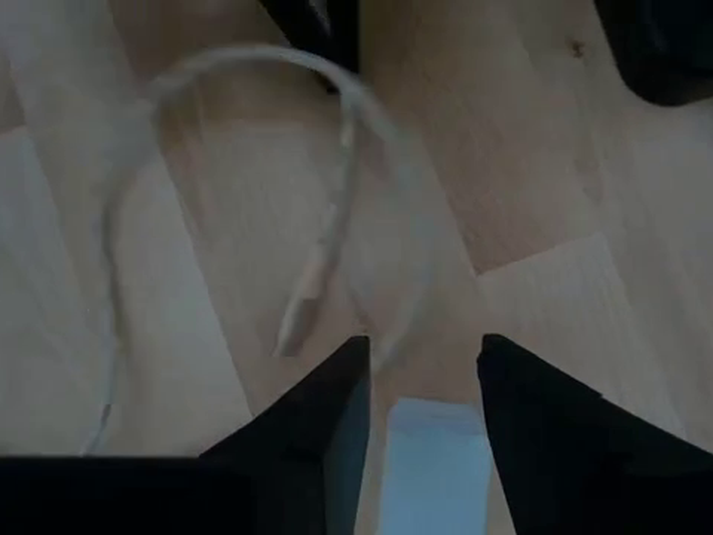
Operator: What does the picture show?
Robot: A dim, slightly blurry view past two dark gripper fingers of a wooden surface with a looped pale cable, a white block-like object between the fingers, and dark objects at the top edge.
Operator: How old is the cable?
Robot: Can't tell from the photo.
Operator: Which one is closer up, the point at (x=144, y=72) or the small white block at (x=430, y=464)?
Robot: small white block at (x=430, y=464)
